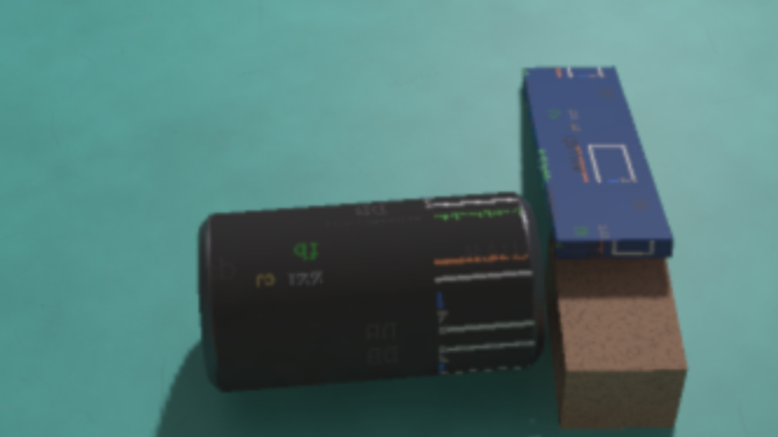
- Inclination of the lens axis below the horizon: 48 degrees
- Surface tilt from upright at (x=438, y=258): 68 degrees
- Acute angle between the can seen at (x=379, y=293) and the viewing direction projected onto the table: 86 degrees
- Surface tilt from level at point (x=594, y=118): 17 degrees
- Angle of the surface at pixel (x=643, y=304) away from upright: 90 degrees
